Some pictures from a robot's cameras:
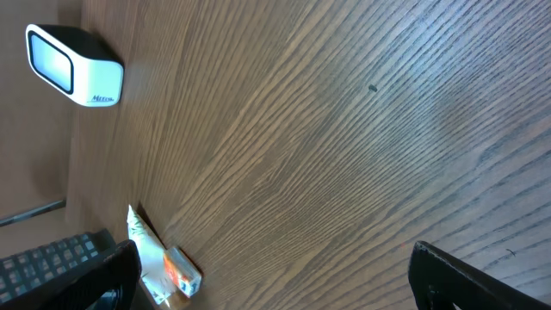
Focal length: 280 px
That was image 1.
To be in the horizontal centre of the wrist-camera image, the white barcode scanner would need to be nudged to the right.
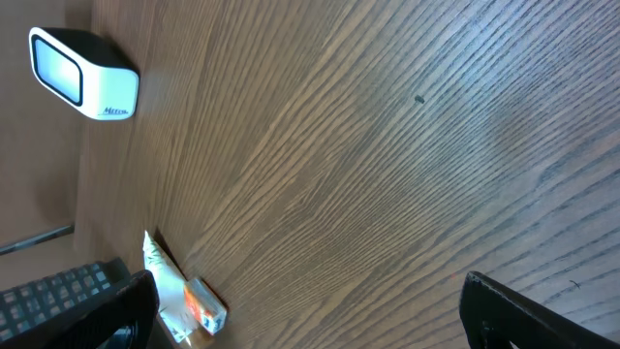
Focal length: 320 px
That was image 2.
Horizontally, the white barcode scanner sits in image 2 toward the left.
